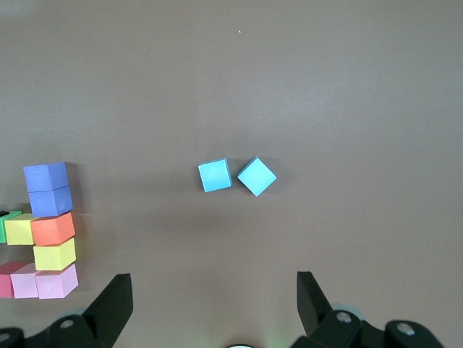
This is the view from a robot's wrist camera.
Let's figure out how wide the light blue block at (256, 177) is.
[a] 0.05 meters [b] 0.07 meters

b

